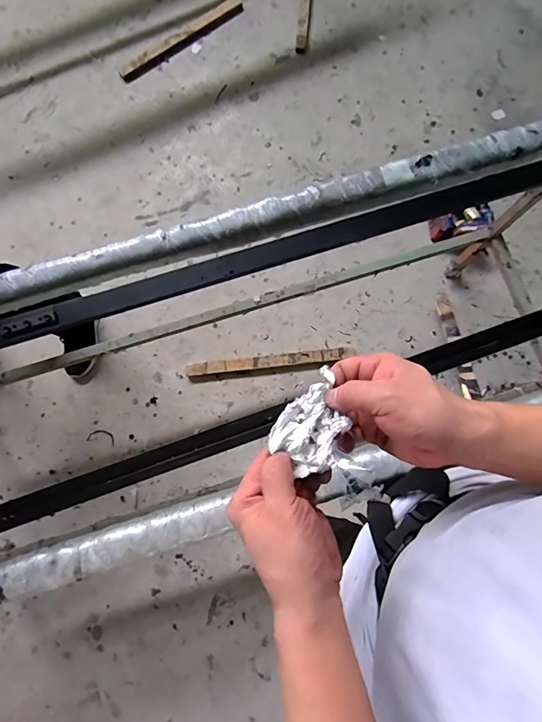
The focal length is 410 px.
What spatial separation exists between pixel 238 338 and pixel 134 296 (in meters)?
0.778

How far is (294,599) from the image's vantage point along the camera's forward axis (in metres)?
0.290

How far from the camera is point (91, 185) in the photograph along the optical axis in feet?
5.198

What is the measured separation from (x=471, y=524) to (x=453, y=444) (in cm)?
6.8

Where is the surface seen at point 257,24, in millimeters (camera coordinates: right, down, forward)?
(-56, -1450, 1752)

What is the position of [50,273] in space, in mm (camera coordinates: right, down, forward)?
(-378, -149, 696)

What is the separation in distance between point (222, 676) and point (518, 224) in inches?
73.08

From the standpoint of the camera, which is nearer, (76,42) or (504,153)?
(504,153)

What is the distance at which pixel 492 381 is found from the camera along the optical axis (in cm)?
140.6

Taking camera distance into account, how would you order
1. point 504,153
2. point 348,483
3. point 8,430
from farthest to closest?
point 8,430 > point 504,153 > point 348,483

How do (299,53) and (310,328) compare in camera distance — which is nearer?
(310,328)

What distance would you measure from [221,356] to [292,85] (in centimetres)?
116.9

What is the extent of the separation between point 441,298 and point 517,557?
127.2 centimetres

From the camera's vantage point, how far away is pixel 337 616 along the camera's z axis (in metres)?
0.308

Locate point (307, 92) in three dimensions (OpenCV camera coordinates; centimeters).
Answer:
(15.0, -108.8, 164.2)

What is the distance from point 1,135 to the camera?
5.339ft

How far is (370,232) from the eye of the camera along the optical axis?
0.730 meters

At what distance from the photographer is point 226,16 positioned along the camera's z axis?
1.764 meters

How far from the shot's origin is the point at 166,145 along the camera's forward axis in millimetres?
1628

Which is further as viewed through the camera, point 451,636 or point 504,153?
point 504,153

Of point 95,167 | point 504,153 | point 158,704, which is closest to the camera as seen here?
point 504,153

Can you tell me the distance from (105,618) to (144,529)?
95.5 centimetres

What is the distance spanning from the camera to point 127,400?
1.426 metres
